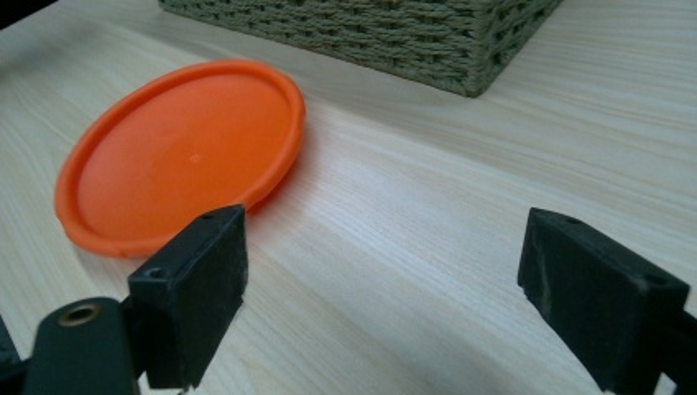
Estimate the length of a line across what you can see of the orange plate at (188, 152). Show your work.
True size ≈ 14.8 cm
Edge pixels: (58, 212), (301, 96)
Size in pixels = √((301 - 58)² + (212 - 96)²) = 269 px
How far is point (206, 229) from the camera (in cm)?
8.0
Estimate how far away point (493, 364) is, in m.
0.125
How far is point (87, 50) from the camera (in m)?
0.378
